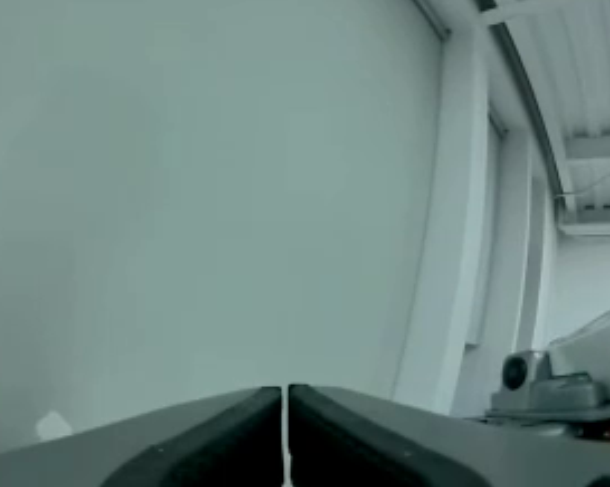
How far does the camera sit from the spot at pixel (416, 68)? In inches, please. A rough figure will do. I'd estimate 47in.
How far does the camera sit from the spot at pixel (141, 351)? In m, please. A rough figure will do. Estimated at 0.52m.
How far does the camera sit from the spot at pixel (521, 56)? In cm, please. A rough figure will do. 152cm.
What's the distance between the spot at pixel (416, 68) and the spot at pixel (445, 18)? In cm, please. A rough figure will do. About 44cm apart.
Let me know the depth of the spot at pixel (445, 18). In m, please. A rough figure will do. 1.32m.
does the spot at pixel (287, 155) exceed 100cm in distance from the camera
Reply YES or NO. NO
